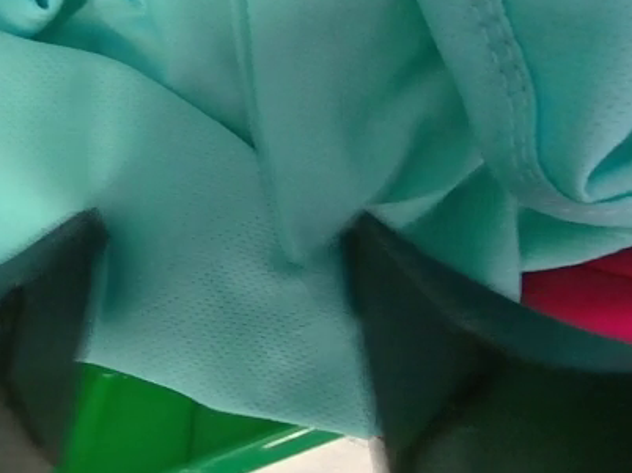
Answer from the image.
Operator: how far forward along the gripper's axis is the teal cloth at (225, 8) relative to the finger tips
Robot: 2.7 cm.
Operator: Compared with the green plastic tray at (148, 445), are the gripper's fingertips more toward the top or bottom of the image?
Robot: Top.
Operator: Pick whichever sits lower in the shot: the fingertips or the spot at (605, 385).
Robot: The spot at (605, 385).
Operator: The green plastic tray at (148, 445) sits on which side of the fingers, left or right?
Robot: Left.
